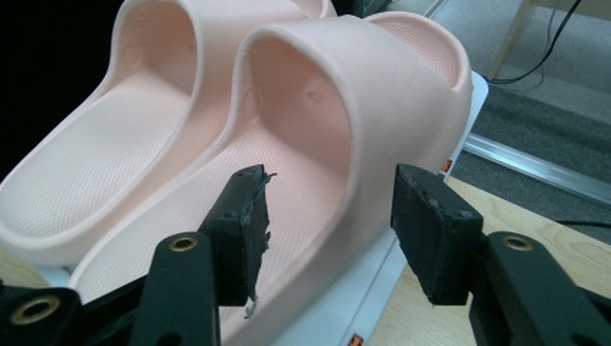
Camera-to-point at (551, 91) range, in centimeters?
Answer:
The camera is 129.9 centimetres from the point at (551, 91).
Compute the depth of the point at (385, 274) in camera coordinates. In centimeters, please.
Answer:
I'd say 15.1 centimetres.
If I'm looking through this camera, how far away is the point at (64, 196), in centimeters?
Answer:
About 17.2 centimetres.
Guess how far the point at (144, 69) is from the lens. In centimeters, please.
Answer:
22.1 centimetres, roughly.
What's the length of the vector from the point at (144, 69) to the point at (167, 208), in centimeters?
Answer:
That's roughly 11.1 centimetres.
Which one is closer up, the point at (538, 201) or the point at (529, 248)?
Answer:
The point at (529, 248) is closer to the camera.
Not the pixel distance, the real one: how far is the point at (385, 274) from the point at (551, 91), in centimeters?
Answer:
Close to 157.0 centimetres.
